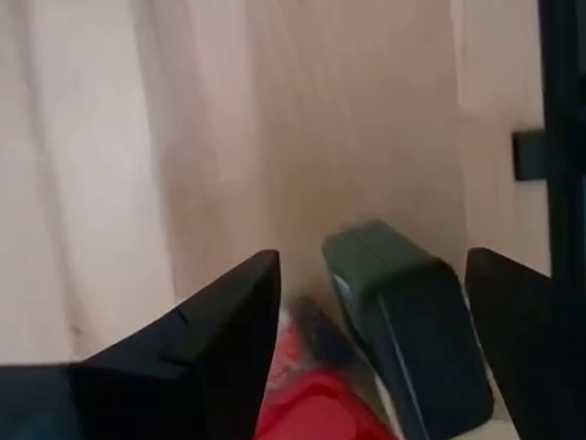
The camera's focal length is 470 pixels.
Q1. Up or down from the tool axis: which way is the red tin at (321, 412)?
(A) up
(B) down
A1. (B)

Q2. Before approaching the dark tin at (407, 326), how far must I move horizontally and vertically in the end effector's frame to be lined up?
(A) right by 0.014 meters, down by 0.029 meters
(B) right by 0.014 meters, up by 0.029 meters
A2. (A)

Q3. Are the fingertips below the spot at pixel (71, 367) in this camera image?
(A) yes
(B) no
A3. (B)

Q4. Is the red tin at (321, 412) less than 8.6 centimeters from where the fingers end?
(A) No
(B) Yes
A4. (B)

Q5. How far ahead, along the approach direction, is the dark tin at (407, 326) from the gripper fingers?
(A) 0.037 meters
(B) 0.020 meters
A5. (B)

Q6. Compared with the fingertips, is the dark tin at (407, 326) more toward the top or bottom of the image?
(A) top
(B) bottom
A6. (B)

